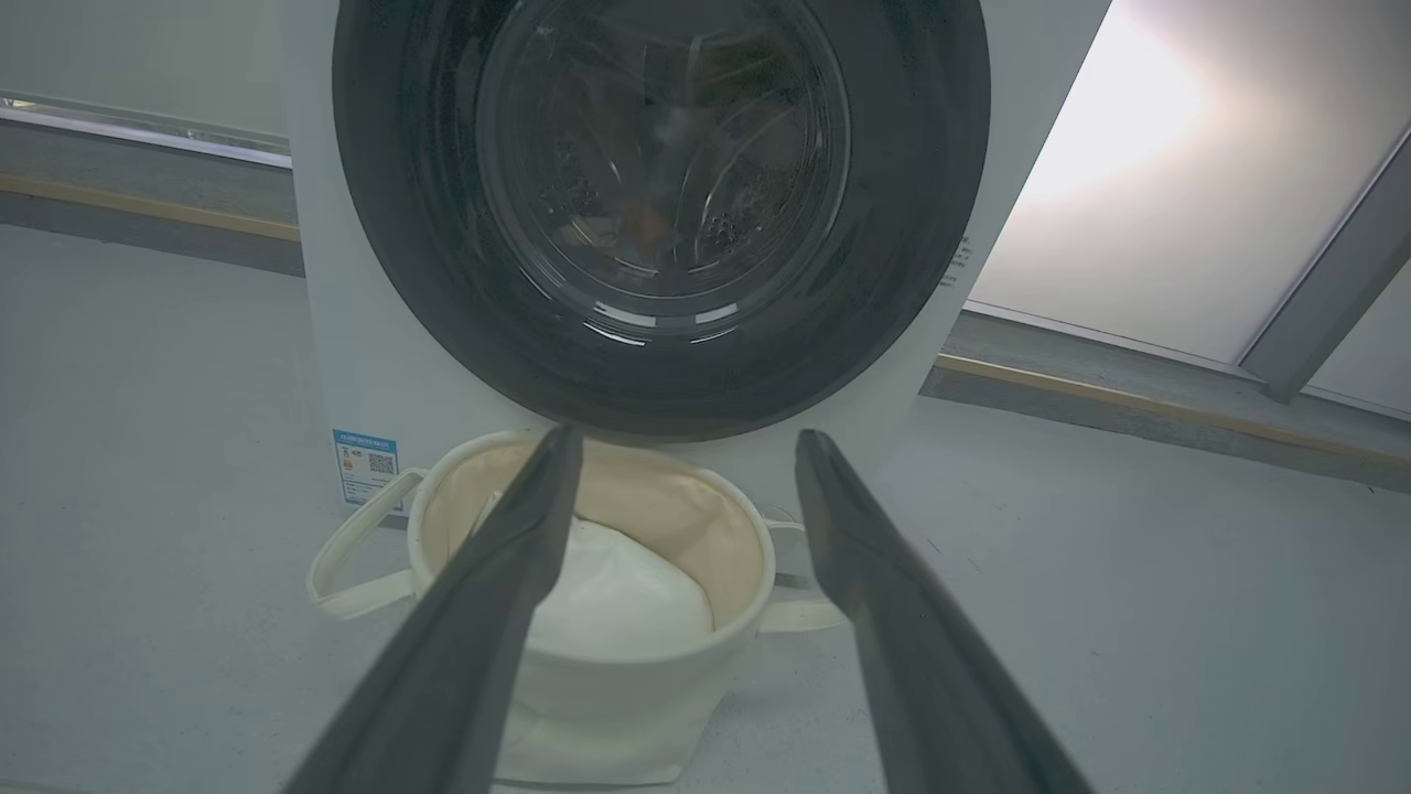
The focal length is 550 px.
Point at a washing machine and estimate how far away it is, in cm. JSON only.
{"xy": [658, 200], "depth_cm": 49.2}
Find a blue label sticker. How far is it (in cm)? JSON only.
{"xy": [365, 453], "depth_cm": 60.9}
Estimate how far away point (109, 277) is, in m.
1.050
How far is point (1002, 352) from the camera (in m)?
1.332
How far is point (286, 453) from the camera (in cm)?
75.0
